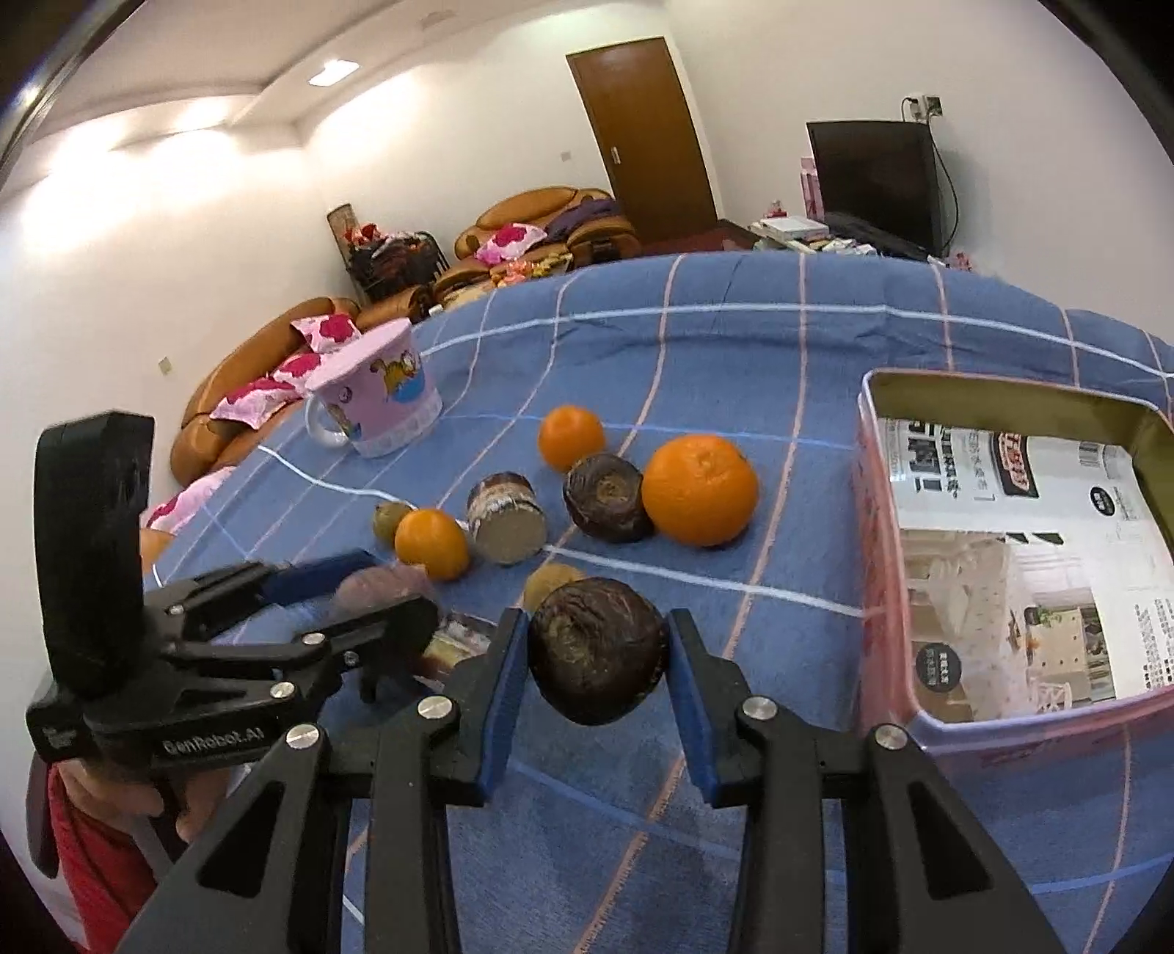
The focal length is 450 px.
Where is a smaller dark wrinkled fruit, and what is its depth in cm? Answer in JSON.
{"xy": [601, 488], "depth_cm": 19.4}
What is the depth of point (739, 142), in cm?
233.3
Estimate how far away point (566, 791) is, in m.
0.124
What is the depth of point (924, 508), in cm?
15.6
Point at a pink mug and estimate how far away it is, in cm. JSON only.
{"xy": [381, 398], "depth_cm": 30.9}
